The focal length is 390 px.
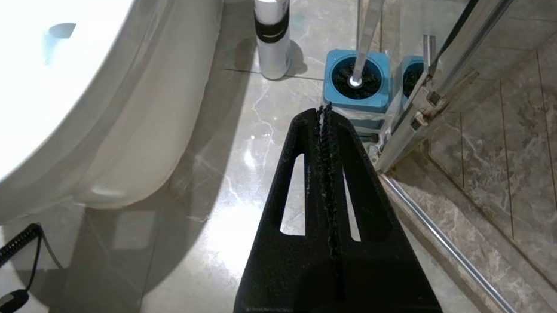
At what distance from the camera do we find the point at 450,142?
2.319 ft

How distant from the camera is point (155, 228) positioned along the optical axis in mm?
700

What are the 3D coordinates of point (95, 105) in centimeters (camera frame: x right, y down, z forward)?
(-18.0, -5.1, 37.8)

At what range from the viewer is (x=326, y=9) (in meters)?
0.85

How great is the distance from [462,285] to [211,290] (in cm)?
41.4

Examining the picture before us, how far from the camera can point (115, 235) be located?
70.0 cm

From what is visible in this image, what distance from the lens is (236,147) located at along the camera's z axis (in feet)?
2.44

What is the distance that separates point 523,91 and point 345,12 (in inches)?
15.80

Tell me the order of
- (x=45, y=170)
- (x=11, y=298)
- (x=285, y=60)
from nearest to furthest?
(x=45, y=170) < (x=11, y=298) < (x=285, y=60)

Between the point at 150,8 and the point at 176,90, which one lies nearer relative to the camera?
the point at 150,8

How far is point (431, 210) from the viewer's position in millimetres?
643

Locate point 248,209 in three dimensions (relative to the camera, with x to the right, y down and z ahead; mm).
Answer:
(-55, 96, 703)

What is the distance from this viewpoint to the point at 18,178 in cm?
33.3

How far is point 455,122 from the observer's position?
71.8cm

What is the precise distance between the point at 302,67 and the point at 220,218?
0.35 meters

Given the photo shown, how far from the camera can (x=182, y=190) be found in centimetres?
72.0

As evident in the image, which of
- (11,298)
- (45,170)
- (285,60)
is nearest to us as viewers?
(45,170)

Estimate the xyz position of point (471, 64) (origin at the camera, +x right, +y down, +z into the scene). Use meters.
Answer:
(0.180, -0.086, 0.352)

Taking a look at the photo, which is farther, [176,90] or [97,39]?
[176,90]

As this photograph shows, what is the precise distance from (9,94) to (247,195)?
0.40 metres

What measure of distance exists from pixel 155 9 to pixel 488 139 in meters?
0.61

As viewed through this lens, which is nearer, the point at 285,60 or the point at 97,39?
the point at 97,39

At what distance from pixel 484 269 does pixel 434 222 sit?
0.10 m
